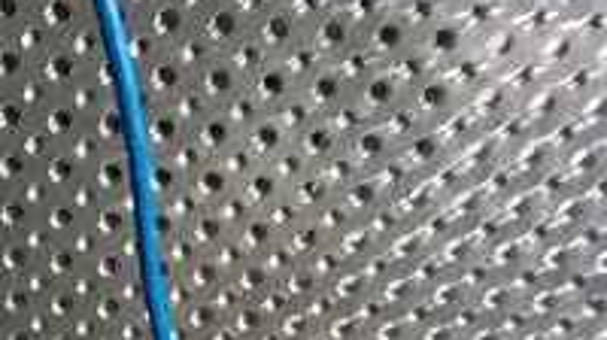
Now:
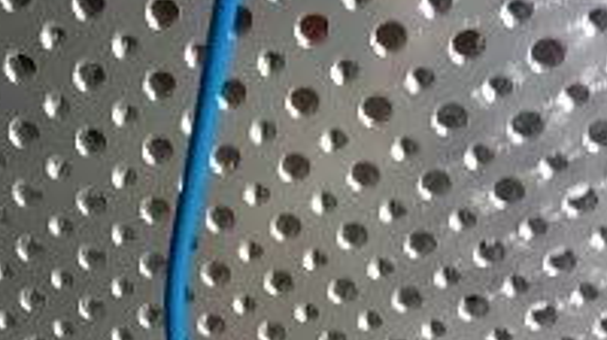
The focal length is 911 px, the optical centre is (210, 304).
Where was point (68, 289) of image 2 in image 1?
out of view
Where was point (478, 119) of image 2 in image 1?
[123, 310]
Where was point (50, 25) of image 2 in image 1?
out of view
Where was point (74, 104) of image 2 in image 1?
out of view
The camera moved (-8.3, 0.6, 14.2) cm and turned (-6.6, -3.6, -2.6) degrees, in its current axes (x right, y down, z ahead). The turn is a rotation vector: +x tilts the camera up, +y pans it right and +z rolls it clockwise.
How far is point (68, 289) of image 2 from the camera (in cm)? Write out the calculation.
Same point in image 1: out of view, so can't triangulate
Estimated depth ≈ 29.6 cm
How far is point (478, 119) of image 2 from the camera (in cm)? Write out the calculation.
Same point in image 1: (123, 310)
Lens distortion: small
Corrected for the turn = (123, 310) rotated by (6.6, 3.6, 2.6) degrees = (182, 202)
Disparity in x = 182 − 478 = -296 px
Pixels from centre = 182 − 210 = -28 px
Depth = (focal length × move right − pixels from centre × move ahead) / disparity = (911 × (-8.3) − (-28) × 14.2) / (-296) = (-7561.3 − (-397.6)) / (-296) = -7163.7 / (-296) = 24.2 cm
